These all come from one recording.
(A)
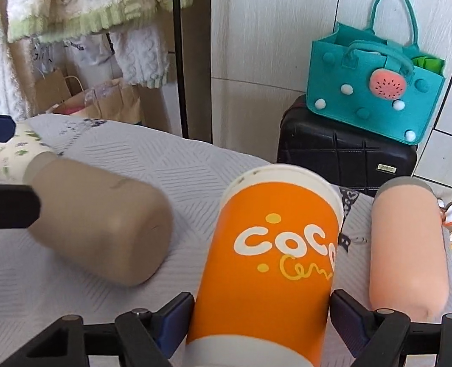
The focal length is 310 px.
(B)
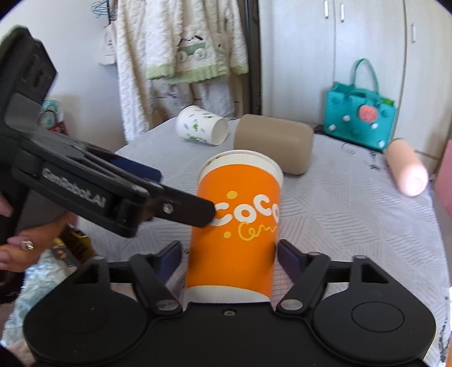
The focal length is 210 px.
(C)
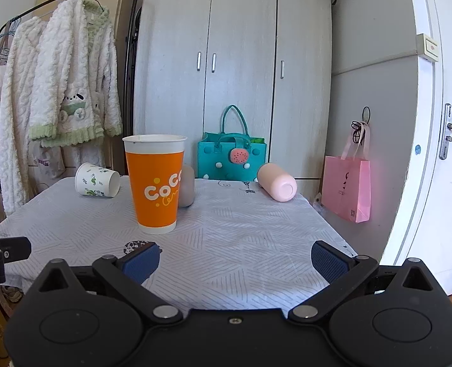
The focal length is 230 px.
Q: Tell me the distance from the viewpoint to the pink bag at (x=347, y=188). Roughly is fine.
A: 94 centimetres
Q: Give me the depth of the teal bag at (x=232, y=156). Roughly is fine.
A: 99 centimetres
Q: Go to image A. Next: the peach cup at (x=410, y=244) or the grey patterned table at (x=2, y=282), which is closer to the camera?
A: The peach cup
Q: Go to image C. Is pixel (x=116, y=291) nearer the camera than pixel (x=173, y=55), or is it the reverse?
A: Pixel (x=116, y=291)
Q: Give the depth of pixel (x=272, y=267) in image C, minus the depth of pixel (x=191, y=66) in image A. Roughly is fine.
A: -87 centimetres
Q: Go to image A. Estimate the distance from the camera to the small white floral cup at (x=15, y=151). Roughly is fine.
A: 28 centimetres
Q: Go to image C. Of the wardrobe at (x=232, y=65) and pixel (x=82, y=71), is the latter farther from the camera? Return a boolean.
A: False
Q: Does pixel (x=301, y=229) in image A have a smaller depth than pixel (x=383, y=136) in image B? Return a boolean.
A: True
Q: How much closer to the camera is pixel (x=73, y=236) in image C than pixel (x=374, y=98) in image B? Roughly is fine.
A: 31 centimetres
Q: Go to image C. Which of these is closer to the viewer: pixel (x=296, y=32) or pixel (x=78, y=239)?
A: Pixel (x=78, y=239)
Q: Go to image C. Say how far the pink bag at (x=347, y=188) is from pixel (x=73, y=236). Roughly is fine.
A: 100 centimetres
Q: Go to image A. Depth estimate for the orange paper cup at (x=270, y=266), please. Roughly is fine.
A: 12 centimetres
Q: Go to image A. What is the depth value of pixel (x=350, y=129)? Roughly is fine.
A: 71 centimetres
